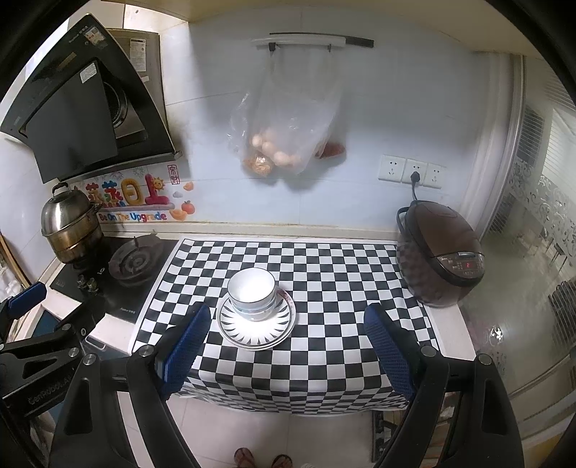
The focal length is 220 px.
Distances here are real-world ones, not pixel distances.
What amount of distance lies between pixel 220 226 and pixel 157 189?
314 mm

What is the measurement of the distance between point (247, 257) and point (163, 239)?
1.284 feet

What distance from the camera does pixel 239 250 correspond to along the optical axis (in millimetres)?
806

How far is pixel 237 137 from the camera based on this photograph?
540 mm

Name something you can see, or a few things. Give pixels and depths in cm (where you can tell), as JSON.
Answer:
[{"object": "brown rice cooker", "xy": [441, 252], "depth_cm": 47.2}, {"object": "gas hob", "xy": [131, 265], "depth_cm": 70.8}, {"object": "checkered mat", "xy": [342, 288], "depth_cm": 66.2}, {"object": "steel steamer pot", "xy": [70, 229]}]

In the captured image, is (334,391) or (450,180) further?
(450,180)

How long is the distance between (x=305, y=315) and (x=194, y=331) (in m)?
0.524

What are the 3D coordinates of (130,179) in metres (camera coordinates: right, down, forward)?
(-0.667, -0.281, 0.753)

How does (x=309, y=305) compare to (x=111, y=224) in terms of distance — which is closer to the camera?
(x=309, y=305)

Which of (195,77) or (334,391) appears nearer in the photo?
(334,391)

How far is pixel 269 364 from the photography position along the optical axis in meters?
0.481

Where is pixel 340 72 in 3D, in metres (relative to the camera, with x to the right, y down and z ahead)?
(0.154, -0.491, 0.482)

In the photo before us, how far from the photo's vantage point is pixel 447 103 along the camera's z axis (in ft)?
1.546

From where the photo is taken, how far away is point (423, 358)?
0.069 metres

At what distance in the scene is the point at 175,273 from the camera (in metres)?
0.710

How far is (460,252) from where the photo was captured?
453 millimetres

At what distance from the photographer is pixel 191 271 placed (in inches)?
28.30

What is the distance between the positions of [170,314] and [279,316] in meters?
0.330
